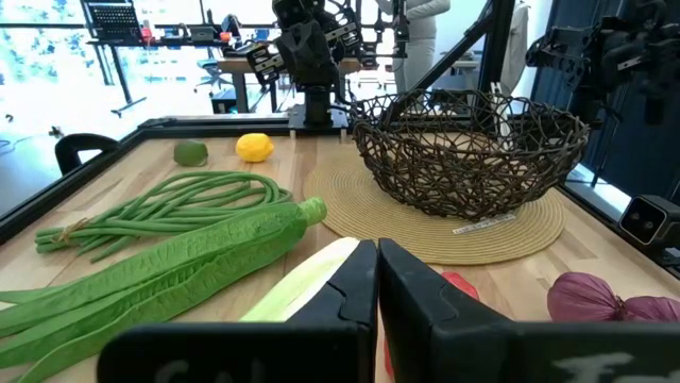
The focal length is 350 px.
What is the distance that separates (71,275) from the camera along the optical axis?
35.4 cm

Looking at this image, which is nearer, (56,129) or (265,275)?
(265,275)

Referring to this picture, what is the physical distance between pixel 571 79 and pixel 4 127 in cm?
527.2

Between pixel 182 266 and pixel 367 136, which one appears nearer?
pixel 182 266

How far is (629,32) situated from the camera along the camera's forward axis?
683mm

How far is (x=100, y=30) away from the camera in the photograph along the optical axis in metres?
3.736

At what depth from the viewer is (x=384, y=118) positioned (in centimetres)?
74.0

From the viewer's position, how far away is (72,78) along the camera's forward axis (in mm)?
4038

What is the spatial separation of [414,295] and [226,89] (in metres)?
3.017

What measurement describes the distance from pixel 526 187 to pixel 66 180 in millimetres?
645

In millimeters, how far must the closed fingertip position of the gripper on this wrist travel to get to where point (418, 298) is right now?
43

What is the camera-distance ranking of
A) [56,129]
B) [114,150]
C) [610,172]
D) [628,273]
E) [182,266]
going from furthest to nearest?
[56,129]
[610,172]
[114,150]
[628,273]
[182,266]

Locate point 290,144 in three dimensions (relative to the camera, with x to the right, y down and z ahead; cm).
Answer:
(-10.7, -10.4, 69.8)

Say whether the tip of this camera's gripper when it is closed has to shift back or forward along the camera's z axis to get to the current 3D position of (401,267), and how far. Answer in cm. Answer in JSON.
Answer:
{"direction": "back", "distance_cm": 2.7}

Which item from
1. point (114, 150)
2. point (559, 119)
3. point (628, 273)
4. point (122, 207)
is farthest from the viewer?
point (114, 150)

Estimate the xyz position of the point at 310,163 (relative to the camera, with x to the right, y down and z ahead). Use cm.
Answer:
(-5.8, -5.7, 61.2)

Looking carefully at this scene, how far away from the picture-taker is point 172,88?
13.450ft

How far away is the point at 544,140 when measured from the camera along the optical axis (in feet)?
1.713

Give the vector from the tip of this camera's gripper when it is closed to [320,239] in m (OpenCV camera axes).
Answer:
(-0.037, 0.033, 0.298)

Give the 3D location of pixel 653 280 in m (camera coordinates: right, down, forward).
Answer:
(0.311, 0.085, 0.341)

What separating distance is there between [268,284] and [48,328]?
0.171 metres

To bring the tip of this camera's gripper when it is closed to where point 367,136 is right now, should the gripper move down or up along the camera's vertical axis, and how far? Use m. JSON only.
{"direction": "up", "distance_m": 0.095}

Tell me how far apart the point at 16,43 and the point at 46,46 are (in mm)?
305

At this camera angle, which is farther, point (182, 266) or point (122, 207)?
point (122, 207)

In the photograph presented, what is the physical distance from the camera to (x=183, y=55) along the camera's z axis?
3.933 metres

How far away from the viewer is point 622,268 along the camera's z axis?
14.09 inches

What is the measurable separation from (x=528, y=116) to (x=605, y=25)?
39.5 cm
